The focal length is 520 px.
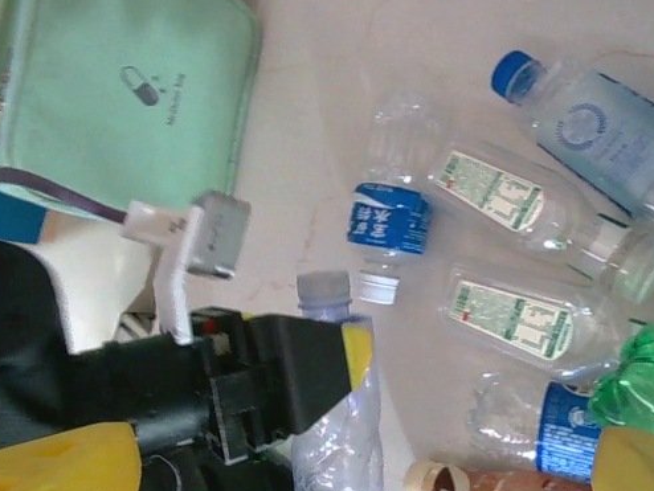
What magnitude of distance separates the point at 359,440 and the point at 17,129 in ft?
1.192

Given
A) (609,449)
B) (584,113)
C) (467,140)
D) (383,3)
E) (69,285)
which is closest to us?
(609,449)

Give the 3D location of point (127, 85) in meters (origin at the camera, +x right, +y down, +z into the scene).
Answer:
(-0.182, -0.146, 0.491)

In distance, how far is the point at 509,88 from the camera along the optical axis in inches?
14.00

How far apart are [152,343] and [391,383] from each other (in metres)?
0.232

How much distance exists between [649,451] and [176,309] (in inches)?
8.30

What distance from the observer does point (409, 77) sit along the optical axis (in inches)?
18.13

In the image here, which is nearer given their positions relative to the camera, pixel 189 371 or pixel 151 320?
pixel 189 371

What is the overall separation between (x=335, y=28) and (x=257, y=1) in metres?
0.140

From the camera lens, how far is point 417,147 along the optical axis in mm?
442

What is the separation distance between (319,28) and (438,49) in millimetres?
152

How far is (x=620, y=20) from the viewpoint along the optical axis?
0.353 meters

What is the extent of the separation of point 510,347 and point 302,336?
13.9 centimetres

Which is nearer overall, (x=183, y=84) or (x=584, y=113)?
(x=584, y=113)

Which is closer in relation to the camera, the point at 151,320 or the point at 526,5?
the point at 526,5

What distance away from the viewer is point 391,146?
0.458 m

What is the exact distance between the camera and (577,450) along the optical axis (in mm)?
279

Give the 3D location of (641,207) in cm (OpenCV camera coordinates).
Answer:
(17.9, -2.2, 28.4)

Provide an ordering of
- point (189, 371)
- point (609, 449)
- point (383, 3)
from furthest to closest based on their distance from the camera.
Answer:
point (383, 3)
point (189, 371)
point (609, 449)

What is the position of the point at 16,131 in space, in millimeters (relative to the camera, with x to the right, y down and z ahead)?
(-248, -91, 432)

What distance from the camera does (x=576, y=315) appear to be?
29.5 centimetres

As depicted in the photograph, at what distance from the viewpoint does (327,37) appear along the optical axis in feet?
1.749

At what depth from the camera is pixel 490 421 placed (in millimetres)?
320
